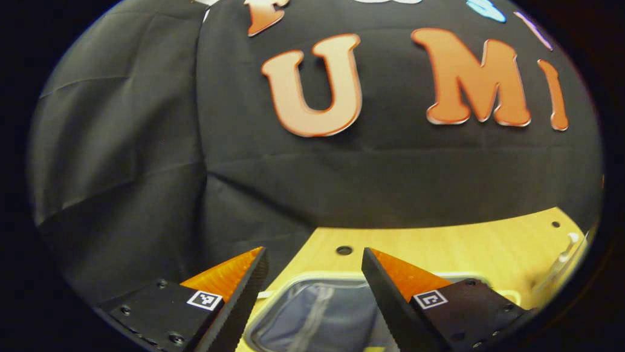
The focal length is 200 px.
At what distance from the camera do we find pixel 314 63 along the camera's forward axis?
49.0 cm

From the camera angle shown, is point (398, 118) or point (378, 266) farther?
point (398, 118)

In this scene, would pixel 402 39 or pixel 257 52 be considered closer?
pixel 402 39

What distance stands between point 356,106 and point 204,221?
75.0 cm

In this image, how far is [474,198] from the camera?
487mm

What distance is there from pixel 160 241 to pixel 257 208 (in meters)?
0.44

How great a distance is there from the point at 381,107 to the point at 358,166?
21.1 cm

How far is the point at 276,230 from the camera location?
0.78 meters

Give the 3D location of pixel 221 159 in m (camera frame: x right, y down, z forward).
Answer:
(-0.387, -0.076, 0.757)

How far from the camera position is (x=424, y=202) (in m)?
0.55

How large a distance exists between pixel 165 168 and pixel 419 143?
0.88 meters

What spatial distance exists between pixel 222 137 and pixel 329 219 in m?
0.57

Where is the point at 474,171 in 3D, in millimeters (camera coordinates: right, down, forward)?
(513, -13, 456)

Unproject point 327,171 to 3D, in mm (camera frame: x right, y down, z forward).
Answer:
(48, -17, 628)

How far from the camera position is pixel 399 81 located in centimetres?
43.2

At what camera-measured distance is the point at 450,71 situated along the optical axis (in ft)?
1.16

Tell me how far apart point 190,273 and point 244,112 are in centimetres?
76.4

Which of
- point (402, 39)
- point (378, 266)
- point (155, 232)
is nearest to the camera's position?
point (378, 266)

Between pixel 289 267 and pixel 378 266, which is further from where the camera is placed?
pixel 289 267

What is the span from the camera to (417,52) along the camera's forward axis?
0.37 metres

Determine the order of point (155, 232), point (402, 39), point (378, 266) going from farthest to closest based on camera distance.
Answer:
1. point (155, 232)
2. point (402, 39)
3. point (378, 266)

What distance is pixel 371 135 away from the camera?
1.726 feet

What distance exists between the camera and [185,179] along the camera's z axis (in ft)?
2.15
